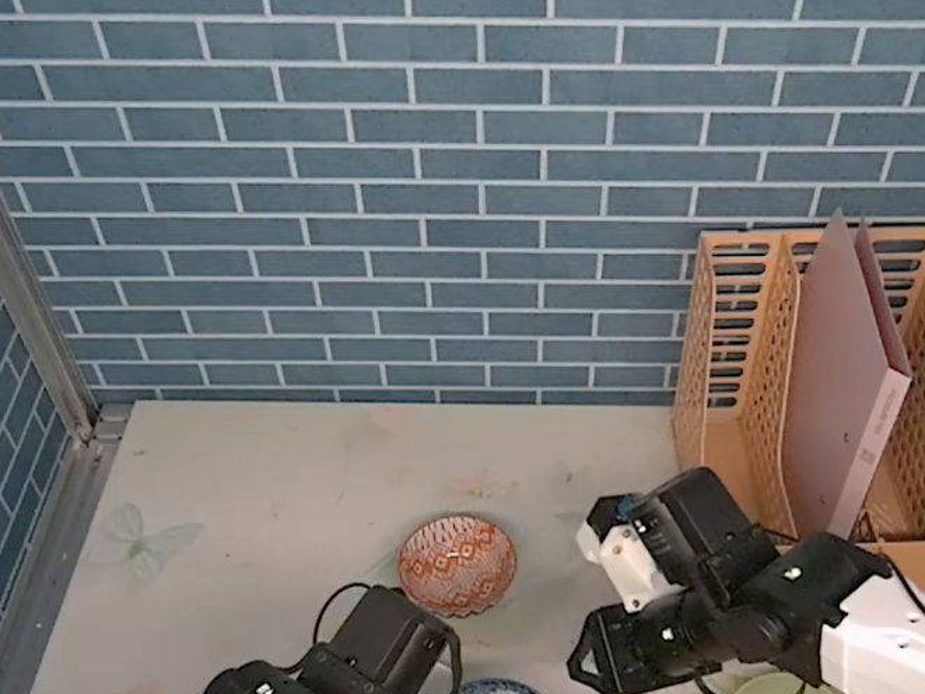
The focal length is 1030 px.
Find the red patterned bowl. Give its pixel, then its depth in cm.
(456, 565), 107.8 cm
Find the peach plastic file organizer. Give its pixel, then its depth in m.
(728, 412), 1.200 m
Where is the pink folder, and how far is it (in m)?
(840, 438), 0.943 m
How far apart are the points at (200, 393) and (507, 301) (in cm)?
40.0
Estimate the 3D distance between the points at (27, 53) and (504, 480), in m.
0.617
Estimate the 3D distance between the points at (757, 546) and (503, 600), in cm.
42.2
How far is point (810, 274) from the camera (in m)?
1.041
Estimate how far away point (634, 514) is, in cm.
67.5
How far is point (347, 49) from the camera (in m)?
0.930
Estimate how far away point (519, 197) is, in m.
1.044
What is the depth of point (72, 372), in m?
1.207
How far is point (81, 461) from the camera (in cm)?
124.0
